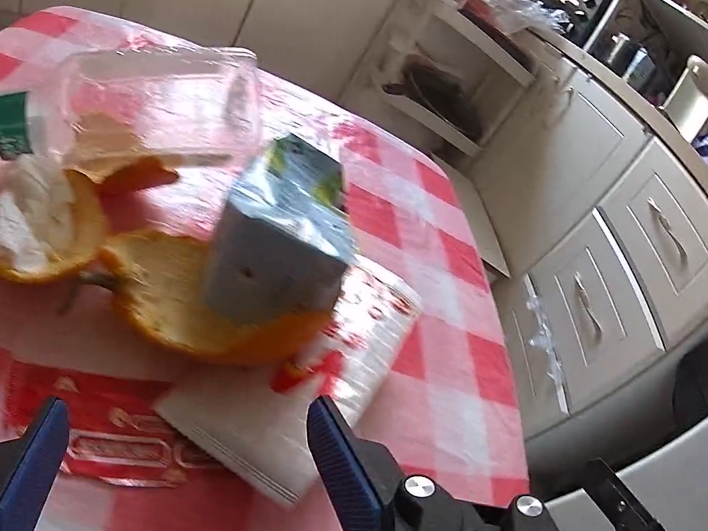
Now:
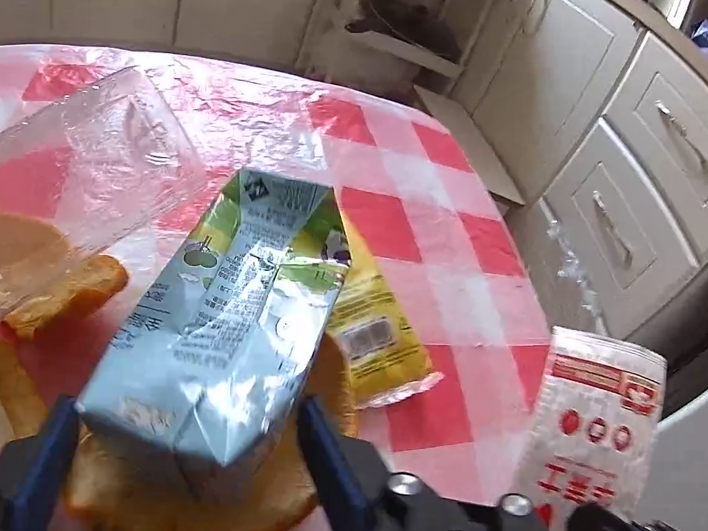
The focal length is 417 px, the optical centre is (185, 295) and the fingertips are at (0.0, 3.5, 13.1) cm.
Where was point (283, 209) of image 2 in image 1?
[311, 166]
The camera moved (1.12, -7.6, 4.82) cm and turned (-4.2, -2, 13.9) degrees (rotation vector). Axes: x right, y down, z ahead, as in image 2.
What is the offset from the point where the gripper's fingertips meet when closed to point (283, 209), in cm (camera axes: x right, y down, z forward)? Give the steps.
Same point in image 1: (311, 166)
Lens distortion: too large to triangulate
Depth by eye: about 14.2 cm
Right of the camera: about 3.5 cm
Down from the camera: about -3.0 cm
Offset = (right, down, depth) - fingertips = (3.5, -3.0, 14.2) - (0.0, 3.5, 13.1) = (3.5, -6.5, 1.1) cm
Is that point where the fingertips would close? no
